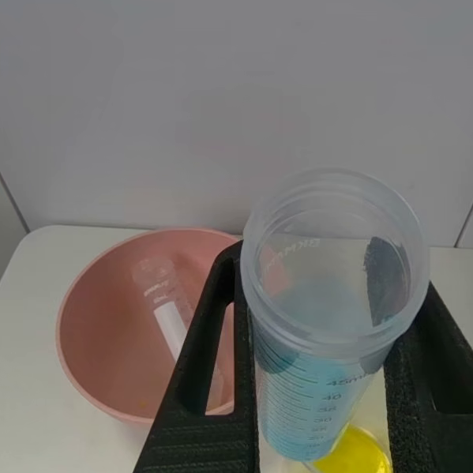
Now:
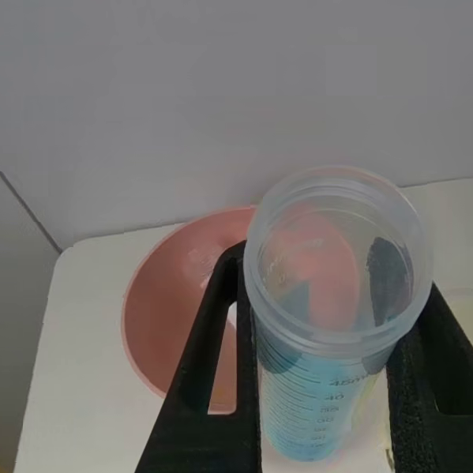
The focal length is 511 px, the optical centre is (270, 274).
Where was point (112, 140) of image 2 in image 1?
[94, 141]
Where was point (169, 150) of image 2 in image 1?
[146, 161]
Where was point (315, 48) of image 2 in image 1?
[294, 101]
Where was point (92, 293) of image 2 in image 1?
[46, 278]
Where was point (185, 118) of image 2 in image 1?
[166, 136]
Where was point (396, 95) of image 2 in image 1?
[364, 158]
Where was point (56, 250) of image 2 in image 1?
[24, 230]
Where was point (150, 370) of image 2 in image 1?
[74, 364]
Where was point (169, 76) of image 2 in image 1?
[156, 96]
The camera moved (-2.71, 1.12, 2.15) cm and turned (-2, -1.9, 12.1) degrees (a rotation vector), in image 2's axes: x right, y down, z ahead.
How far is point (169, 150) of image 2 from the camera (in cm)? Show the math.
In image 1: (146, 161)
Lens distortion: small
Corrected for the turn = (146, 161) rotated by (2, 1.9, -12.1) degrees = (140, 170)
Shift in x = 140 - 169 = -29 px
Pixels from centre = 140 - 270 = -130 px
Depth = (focal length × move right - pixels from centre × move ahead) / shift = (511 × (-2.71) - (-130) × 2.15) / (-29) = (-1384.81 - (-279.5)) / (-29) = -1105.31 / (-29) = 38.1 cm
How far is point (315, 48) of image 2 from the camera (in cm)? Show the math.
In image 1: (294, 101)
Lens distortion: small
Corrected for the turn = (294, 101) rotated by (2, 1.9, -12.1) degrees = (272, 78)
Shift in x = 272 - 315 = -43 px
Pixels from centre = 272 - 270 = 2 px
Depth = (focal length × move right - pixels from centre × move ahead) / shift = (511 × (-2.71) - 2 × 2.15) / (-43) = (-1384.81 - 4.3) / (-43) = -1389.11 / (-43) = 32.3 cm
